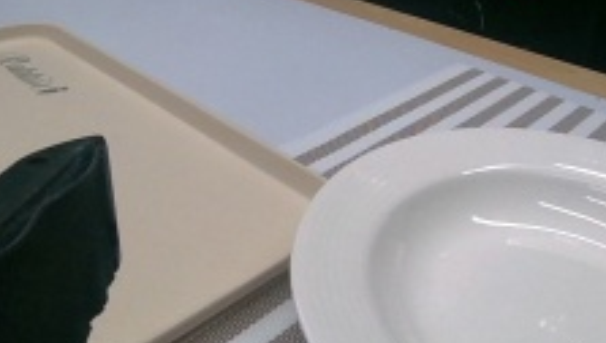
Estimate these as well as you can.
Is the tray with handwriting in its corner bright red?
No, the tray is a pale cream or beige colour.

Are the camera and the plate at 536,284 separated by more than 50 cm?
no

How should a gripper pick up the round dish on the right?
Grip it gently by its wide rim and keep it level, since it looks smooth and may be breakable.

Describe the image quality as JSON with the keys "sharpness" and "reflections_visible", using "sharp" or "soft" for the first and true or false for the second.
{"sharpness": "soft", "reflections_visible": true}

